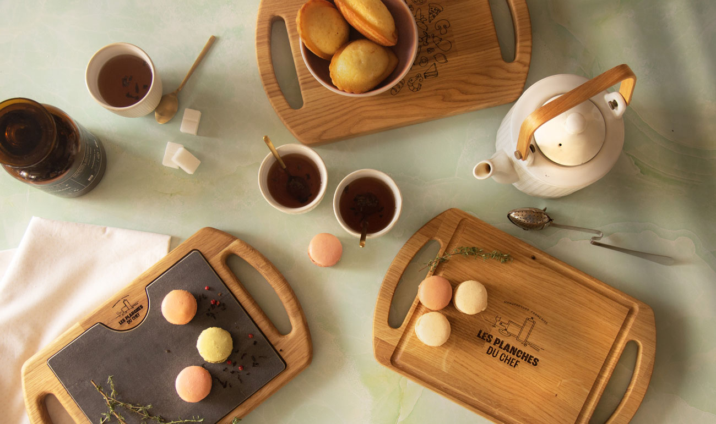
the gold teaspoon at (171, 97) real-world length:
0.132 meters
the cup of tea at (124, 80) distance from lens:
0.604 meters
the cup of tea at (124, 80) measured width:
0.083 meters
farther object (the gold teaspoon at (171, 97) | the white teapot):
the gold teaspoon
